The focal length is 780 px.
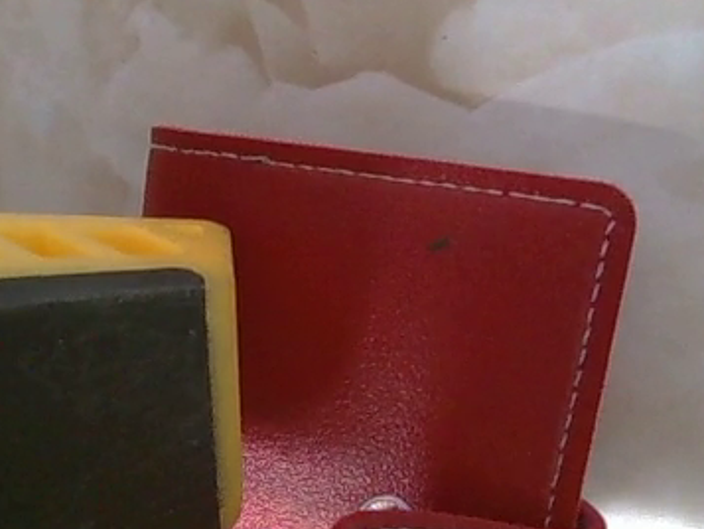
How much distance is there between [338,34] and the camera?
0.125m

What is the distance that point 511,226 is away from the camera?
0.324 ft

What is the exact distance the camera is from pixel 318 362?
10.9cm

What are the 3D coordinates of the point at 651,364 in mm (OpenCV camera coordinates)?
(44, 15, 114)

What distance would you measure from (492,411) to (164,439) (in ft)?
0.148

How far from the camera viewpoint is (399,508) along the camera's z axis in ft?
0.353

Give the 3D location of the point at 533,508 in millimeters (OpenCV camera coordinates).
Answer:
(24, 32, 102)

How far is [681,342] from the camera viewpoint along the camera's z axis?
0.369 feet

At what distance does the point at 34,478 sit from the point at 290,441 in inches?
2.09

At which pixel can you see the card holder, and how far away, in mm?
(419, 316), 103 mm

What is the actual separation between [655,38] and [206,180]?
0.066 metres

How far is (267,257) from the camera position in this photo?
0.110 metres

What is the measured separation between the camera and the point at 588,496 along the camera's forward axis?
0.119m

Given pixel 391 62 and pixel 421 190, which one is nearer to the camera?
pixel 421 190

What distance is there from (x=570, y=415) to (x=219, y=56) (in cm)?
8.1

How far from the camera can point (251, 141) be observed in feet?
0.363

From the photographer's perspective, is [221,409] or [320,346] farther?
[320,346]
